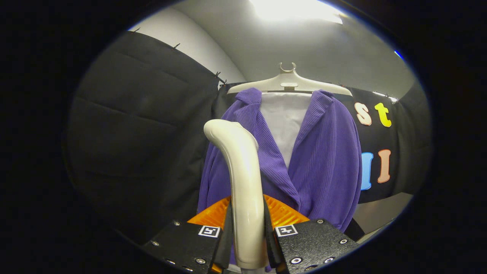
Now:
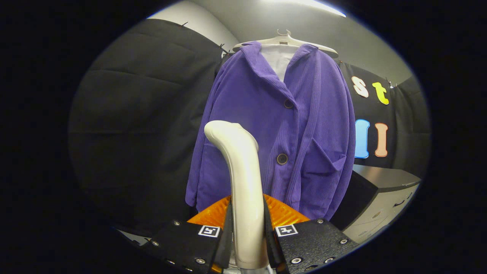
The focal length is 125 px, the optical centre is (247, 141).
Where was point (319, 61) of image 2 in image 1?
[335, 120]
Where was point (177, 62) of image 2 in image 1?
[171, 99]
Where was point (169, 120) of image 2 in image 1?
[166, 164]
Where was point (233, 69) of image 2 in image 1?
hidden
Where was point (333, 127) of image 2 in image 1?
[338, 208]
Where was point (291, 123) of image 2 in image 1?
hidden
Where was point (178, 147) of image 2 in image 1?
[178, 190]
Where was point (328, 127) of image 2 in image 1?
[332, 209]
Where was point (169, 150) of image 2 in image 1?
[169, 194]
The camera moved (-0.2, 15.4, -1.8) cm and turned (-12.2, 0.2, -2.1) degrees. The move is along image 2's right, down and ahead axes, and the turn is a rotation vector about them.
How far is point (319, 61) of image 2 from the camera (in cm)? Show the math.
Same point in image 1: (335, 120)
Lens distortion: too large to triangulate
Depth by eye ~ 21.7 cm
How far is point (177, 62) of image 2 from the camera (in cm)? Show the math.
Same point in image 1: (171, 99)
Lens distortion: too large to triangulate
Depth by eye ~ 57.6 cm
